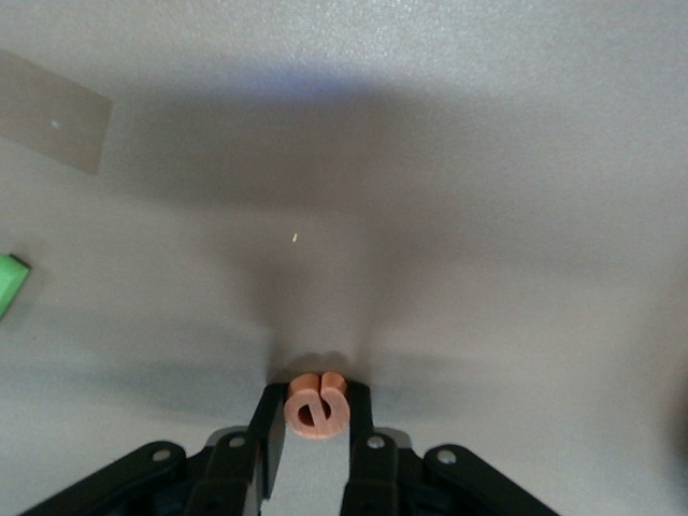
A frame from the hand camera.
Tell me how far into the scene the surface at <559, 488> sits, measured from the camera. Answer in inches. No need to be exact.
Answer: Estimated at 7 in.
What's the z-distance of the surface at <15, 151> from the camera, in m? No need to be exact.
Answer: Estimated at 0.12 m.
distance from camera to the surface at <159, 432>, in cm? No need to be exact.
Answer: Looks like 16 cm.
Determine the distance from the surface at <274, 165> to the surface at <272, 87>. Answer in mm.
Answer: About 21 mm, straight-line.
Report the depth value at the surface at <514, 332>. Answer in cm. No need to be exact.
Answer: Close to 15 cm.
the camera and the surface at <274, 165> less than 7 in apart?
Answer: yep
